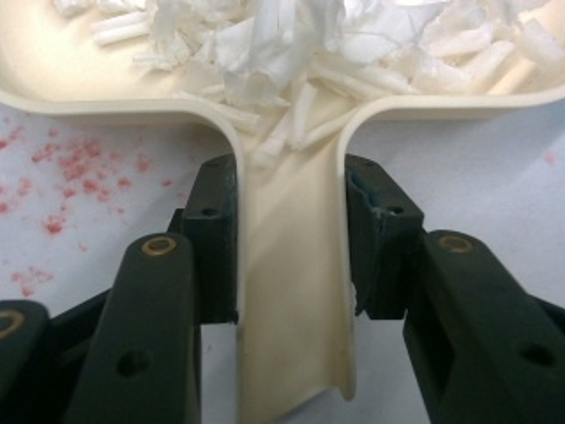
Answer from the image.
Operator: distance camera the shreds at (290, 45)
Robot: 9.7 centimeters
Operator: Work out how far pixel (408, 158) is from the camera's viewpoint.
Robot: 11.8 centimeters
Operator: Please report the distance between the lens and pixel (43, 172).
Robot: 11.5 centimeters
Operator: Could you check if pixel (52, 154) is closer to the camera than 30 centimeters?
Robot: yes
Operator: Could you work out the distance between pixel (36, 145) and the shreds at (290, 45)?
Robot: 8.3 centimeters
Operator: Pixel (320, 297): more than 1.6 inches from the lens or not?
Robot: yes
